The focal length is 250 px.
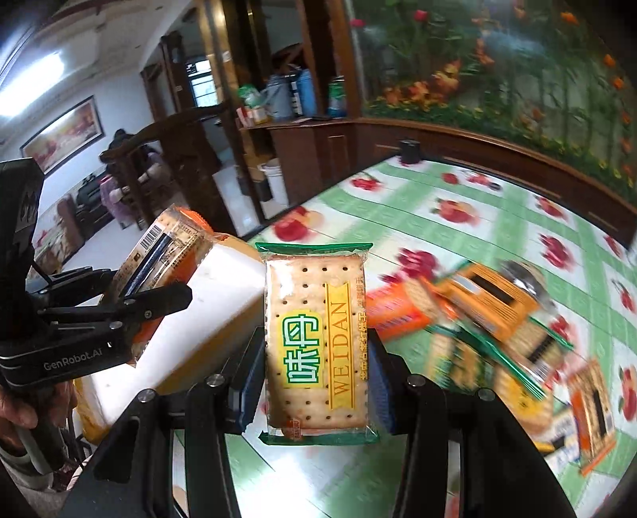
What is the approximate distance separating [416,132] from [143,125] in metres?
4.585

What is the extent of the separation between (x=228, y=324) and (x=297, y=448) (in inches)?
4.89

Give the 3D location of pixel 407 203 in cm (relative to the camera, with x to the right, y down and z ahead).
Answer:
(16.4, -11.8, 40.7)

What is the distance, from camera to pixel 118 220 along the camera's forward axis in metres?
2.482

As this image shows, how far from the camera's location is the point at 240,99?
1569mm

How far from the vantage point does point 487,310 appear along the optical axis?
0.171 meters

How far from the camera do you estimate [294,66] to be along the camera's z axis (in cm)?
133.5

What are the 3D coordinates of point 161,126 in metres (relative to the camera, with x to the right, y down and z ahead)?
(-0.414, -0.383, 0.477)

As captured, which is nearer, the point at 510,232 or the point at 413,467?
the point at 413,467

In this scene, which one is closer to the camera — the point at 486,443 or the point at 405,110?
the point at 486,443

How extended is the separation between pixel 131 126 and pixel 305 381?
4980 millimetres

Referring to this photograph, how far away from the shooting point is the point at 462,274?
220 mm

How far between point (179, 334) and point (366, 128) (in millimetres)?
1396

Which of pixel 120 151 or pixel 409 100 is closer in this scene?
pixel 120 151

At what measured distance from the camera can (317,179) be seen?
1.533 m

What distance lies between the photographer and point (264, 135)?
183.2 cm

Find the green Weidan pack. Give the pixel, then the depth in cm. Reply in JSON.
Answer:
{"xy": [317, 343], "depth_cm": 10.4}

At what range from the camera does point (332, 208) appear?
427mm
